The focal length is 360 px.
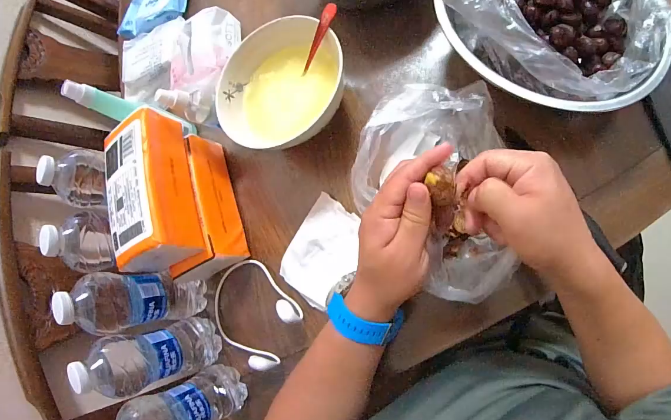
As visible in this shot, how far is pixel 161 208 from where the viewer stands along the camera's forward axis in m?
0.335

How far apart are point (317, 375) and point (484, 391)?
0.163 m

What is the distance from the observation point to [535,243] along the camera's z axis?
22.2cm

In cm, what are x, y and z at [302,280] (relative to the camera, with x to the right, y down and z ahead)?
(-4.0, 8.2, 42.0)

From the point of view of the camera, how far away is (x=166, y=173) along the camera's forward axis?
36.0 cm

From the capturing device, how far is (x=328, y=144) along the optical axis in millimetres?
433

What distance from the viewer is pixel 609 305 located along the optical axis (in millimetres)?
216

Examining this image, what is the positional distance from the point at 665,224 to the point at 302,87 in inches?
55.10

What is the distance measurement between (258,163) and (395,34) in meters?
0.242

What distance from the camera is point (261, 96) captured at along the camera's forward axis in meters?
0.409

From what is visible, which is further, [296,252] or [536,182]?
[296,252]

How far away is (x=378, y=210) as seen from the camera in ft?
0.919

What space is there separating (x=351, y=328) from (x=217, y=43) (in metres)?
0.398

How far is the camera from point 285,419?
33.9cm

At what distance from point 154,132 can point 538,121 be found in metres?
0.425

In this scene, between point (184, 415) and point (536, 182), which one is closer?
point (536, 182)

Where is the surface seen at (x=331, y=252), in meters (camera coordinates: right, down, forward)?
(-0.005, 0.047, 0.410)

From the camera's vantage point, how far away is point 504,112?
0.358 meters

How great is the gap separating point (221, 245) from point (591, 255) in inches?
14.52

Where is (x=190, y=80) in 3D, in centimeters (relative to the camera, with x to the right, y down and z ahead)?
(-20.6, -17.2, 44.4)
